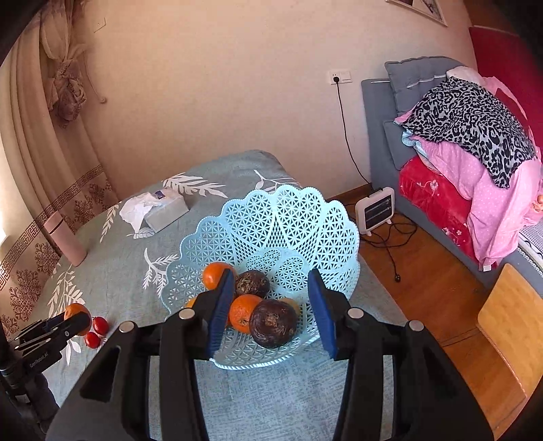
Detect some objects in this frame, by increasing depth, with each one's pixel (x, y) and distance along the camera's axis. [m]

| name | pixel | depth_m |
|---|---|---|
| dark purple passion fruit | [273, 323] | 0.153 |
| dark purple passion fruit | [254, 282] | 0.212 |
| light blue plastic basket | [285, 233] | 0.268 |
| tissue box | [174, 206] | 0.411 |
| gray bed | [384, 99] | 1.058 |
| white electric heater | [371, 211] | 1.157 |

